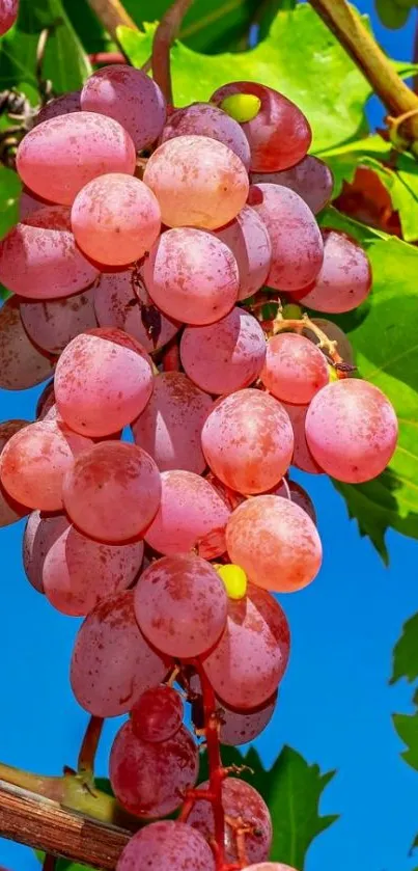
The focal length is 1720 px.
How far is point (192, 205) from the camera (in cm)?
40.0
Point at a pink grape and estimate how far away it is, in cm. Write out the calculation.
Position in the image: (113, 658)
Opposite edges: (110, 715), (117, 593)
Span in pixels = sqrt((117 - 110)**2 + (715 - 593)**2) = 122 px
Physical span ~ 2.7 cm
Distance from the camera = focal length * physical span / span in pixels = 1720 * 2.7 / 122 = 38.1 cm
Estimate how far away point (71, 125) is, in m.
0.404
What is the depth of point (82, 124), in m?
0.403
